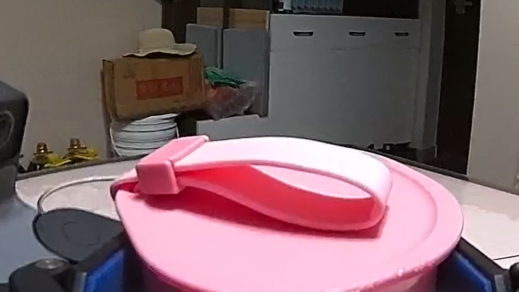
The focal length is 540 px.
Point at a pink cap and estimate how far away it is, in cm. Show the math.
Position in the image: (293, 261)
Opposite edges: (138, 256), (438, 265)
Span in pixels = sqrt((438 - 138)^2 + (265 - 256)^2) = 300 px
Actual span: about 6.3 cm
Depth = focal length * actual span / span in pixels = 540 * 6.3 / 300 = 11.3 cm
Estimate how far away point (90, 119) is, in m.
2.30
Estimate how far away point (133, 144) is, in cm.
214.7
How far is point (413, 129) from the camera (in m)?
3.22
